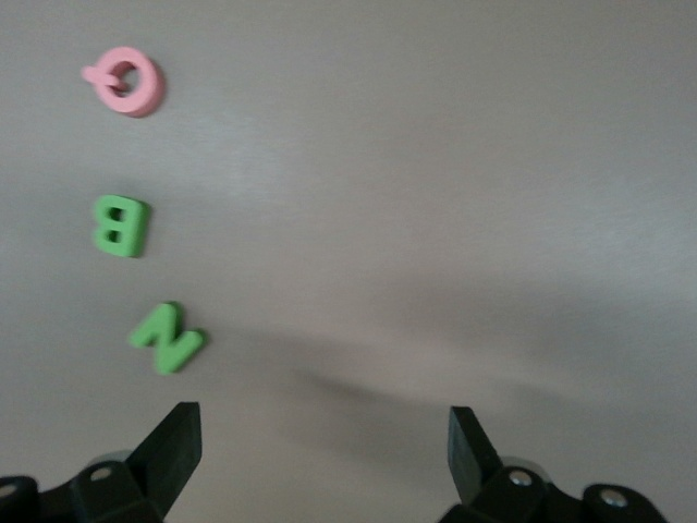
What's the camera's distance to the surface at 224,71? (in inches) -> 8.6
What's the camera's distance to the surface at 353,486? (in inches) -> 9.1
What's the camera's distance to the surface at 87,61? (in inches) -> 8.8
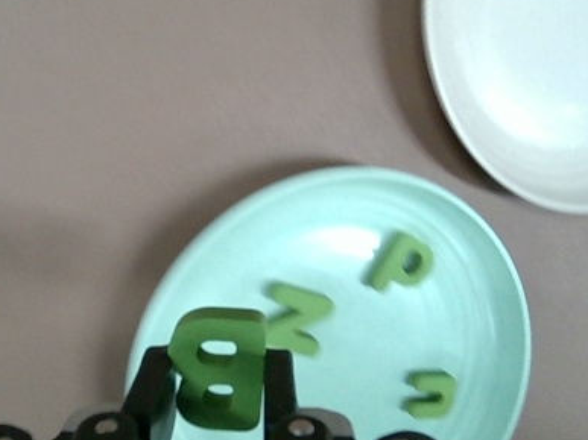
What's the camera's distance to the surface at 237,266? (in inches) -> 10.3
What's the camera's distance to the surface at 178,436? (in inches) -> 10.5
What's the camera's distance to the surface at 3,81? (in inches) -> 8.9
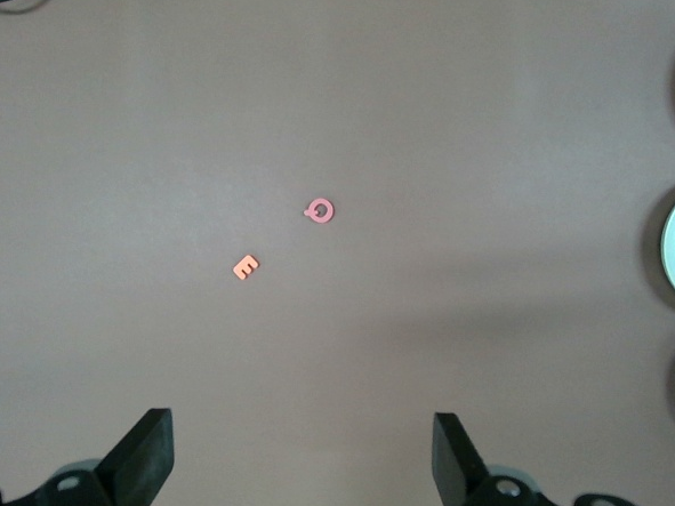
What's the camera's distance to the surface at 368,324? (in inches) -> 24.2
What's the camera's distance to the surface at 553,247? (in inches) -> 24.0
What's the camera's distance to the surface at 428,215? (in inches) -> 23.9
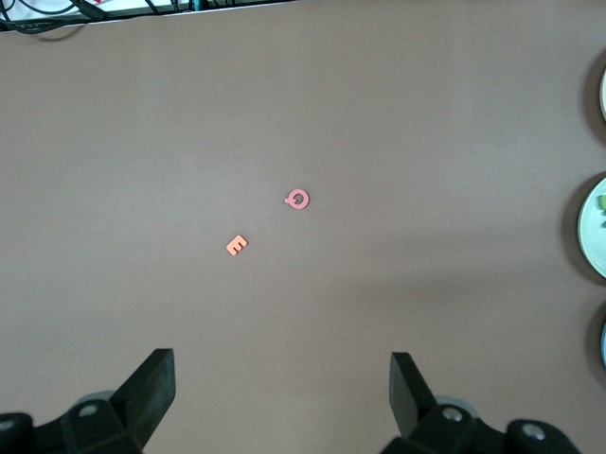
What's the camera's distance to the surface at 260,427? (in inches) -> 25.0
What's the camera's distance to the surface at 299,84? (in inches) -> 23.9
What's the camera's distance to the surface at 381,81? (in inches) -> 23.8
